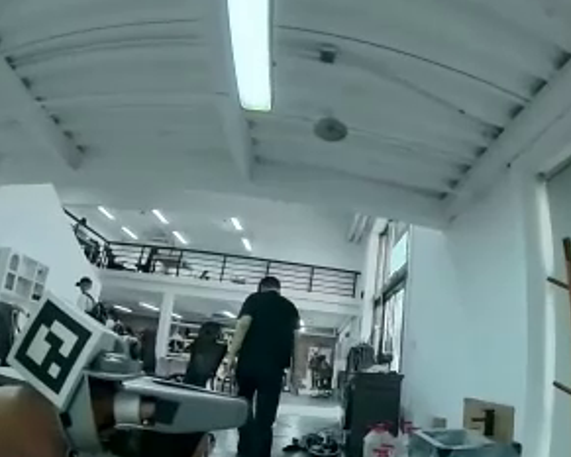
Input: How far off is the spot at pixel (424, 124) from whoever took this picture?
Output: Roughly 2.00 m.
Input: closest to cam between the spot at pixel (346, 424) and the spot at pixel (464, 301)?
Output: The spot at pixel (464, 301), I think.
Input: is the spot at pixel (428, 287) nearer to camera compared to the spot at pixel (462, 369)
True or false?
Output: False.
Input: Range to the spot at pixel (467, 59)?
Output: The camera is 1.47 m from the spot at pixel (467, 59).
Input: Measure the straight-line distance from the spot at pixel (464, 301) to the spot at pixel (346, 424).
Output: Close to 1.64 m.
